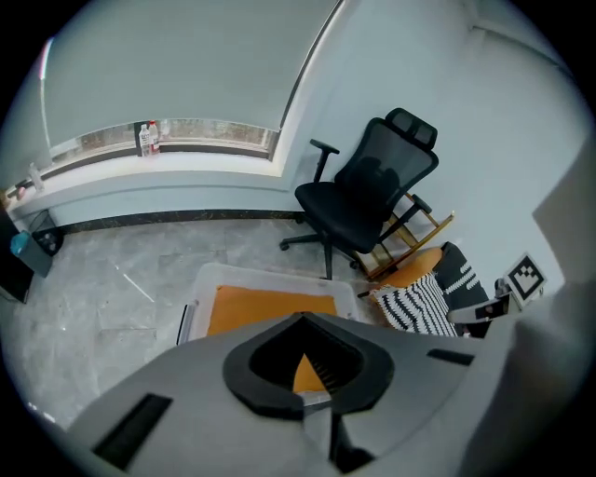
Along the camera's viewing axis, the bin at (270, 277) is nineteen inches out.
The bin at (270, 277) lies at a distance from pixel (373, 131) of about forty-two inches.
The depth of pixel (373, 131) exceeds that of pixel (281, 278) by nine inches.
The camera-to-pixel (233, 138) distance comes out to thirty-one inches.
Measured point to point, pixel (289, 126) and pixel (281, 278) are thirty-four inches apart.
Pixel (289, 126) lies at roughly twenty-eight inches from the camera.
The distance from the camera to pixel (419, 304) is twenty-two inches.
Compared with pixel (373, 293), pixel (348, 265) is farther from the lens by sixteen inches.
